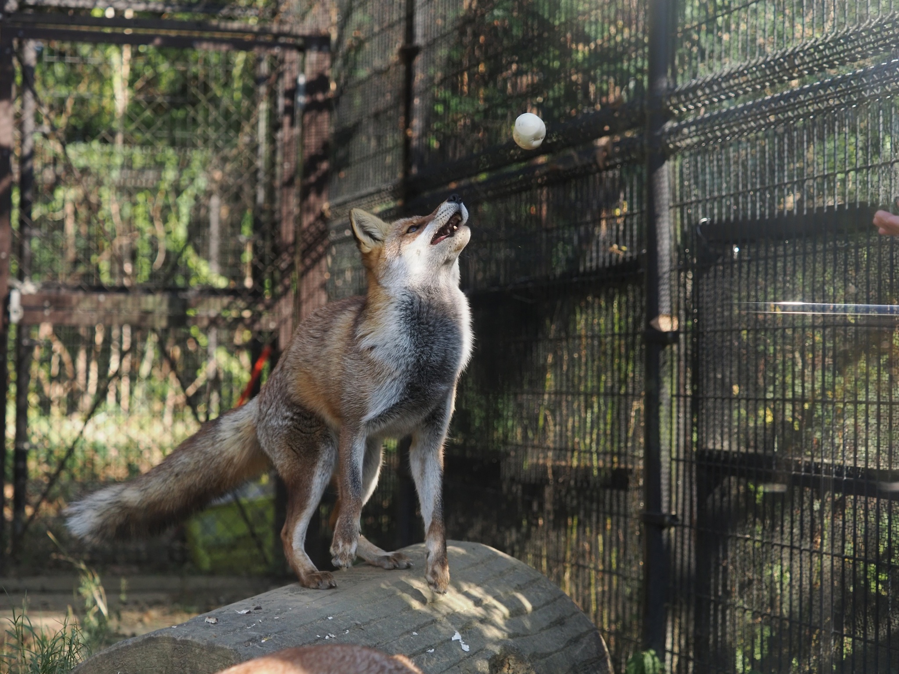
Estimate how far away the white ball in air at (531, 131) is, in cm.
383.6
